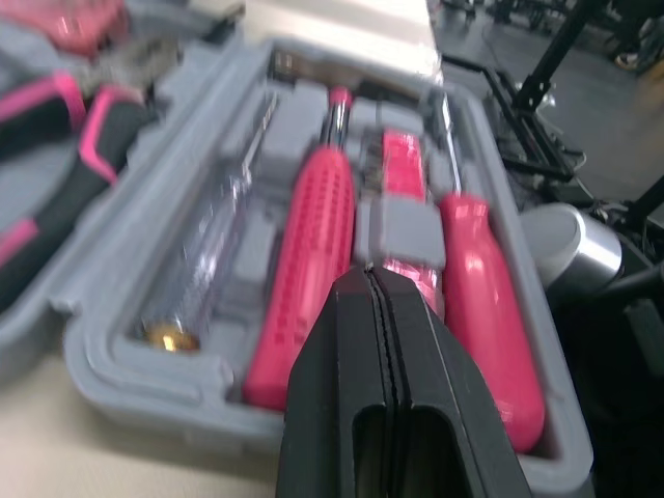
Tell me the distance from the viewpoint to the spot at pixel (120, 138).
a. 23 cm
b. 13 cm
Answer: b
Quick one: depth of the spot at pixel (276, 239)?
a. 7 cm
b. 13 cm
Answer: b
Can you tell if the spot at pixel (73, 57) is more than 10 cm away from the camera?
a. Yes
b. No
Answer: a
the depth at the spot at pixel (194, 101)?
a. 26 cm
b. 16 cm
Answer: b
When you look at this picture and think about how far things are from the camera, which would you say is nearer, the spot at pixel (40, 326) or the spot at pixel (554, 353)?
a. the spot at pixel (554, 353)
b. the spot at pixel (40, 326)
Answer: b
